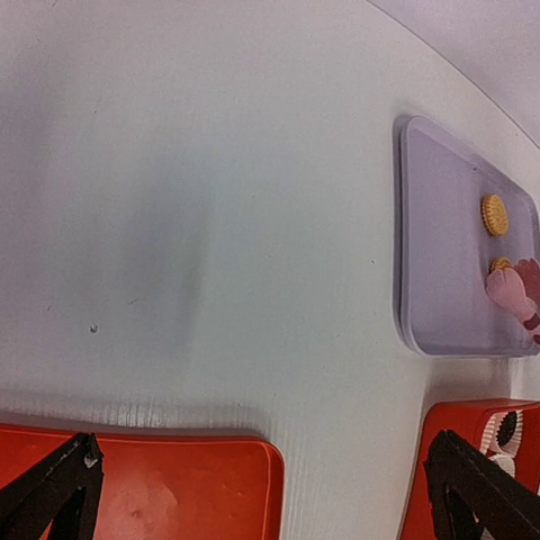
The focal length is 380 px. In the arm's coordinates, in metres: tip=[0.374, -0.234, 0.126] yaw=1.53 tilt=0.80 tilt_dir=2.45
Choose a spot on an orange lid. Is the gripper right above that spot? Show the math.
Orange lid: pixel (171, 488)
Going straight down, the gripper lands at: (147, 392)
Offset right in the image: about 0.011 m
Offset up in the image: about -0.059 m
Image right, in the arm's axes = (cos(yaw), sin(yaw)) = (cos(1.53), sin(1.53)) = (0.041, 0.999)
Image up, in the arm's axes = (-sin(yaw), cos(yaw)) = (-0.999, 0.041)
Move = offset right * image right + offset up * image up = 0.011 * (0.041, 0.999) + (-0.059) * (-0.999, 0.041) = (0.059, 0.009) m
Goal = tip + move = (0.374, -0.234) + (0.059, 0.009) = (0.433, -0.225) m
Distance to move = sqrt(0.059^2 + 0.009^2) = 0.060 m
Lined up (within 0.02 m)? 0.060 >= 0.02, so no
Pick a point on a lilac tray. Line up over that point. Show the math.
Lilac tray: pixel (449, 317)
Going straight down, the gripper lands at: (147, 392)
Offset right in the image: about 0.262 m
Offset up in the image: about 0.043 m
Image right, in the arm's axes = (cos(yaw), sin(yaw)) = (cos(1.53), sin(1.53)) = (0.041, 0.999)
Image up, in the arm's axes = (-sin(yaw), cos(yaw)) = (-0.999, 0.041)
Move = offset right * image right + offset up * image up = 0.262 * (0.041, 0.999) + 0.043 * (-0.999, 0.041) = (-0.032, 0.264) m
Goal = tip + move = (0.374, -0.234) + (-0.032, 0.264) = (0.342, 0.030) m
Distance to move = sqrt((-0.032)^2 + 0.264^2) = 0.266 m
Lined up already (within 0.02 m)? 0.266 >= 0.02, so no
